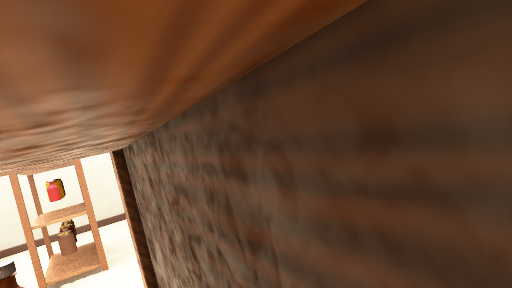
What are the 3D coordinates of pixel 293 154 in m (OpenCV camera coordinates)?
(0.017, 0.005, 0.165)

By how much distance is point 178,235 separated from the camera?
0.42 metres

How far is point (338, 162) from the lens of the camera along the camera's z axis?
139mm

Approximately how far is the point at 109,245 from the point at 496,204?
521.0cm

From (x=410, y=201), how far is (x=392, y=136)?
0.02 m

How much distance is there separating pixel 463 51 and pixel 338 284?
0.11 m

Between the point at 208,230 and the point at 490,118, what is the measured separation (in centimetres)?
25.9

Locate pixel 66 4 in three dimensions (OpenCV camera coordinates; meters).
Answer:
(-0.035, -0.026, 0.066)

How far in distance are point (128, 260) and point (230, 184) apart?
3935mm

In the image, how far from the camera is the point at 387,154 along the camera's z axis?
11.6cm

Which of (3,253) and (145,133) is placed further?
(3,253)

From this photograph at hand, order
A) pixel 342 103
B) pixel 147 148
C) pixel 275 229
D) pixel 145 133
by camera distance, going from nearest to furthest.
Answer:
1. pixel 342 103
2. pixel 275 229
3. pixel 145 133
4. pixel 147 148

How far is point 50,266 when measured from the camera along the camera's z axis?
157.03 inches

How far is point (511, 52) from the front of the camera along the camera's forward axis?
0.259 ft

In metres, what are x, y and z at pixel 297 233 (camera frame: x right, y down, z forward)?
(0.021, 0.045, 0.179)

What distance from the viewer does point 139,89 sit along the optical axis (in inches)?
6.26

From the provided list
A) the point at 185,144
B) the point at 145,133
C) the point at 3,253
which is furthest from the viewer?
the point at 3,253

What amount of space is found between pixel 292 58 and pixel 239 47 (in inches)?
1.18

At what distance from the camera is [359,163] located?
0.422 feet

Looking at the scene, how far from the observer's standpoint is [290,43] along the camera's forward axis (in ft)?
0.47

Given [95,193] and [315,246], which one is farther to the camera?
[95,193]

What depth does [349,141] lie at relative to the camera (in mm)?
131
